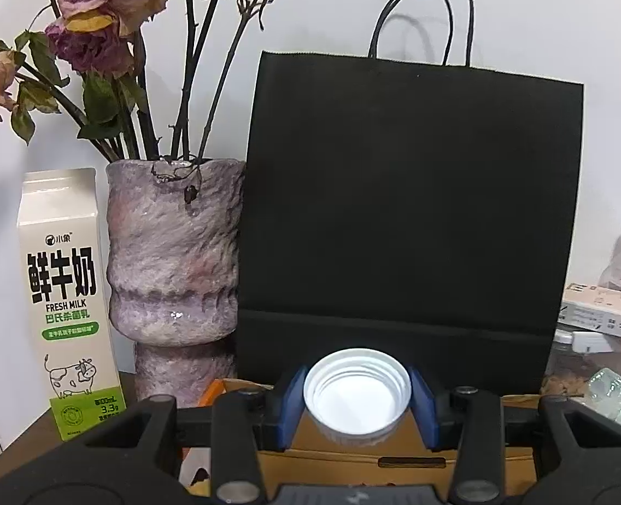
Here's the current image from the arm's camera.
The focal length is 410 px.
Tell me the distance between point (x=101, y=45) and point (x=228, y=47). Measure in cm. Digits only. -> 20.2
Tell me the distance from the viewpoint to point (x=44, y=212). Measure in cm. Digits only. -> 27.6
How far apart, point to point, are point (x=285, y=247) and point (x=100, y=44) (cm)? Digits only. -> 19.8
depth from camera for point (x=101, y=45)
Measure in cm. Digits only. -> 21.2
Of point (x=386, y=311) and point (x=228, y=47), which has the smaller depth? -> point (x=386, y=311)
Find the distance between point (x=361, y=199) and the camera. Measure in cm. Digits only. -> 29.2
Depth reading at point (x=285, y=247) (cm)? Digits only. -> 30.5
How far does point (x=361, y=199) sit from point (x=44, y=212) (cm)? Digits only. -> 25.2
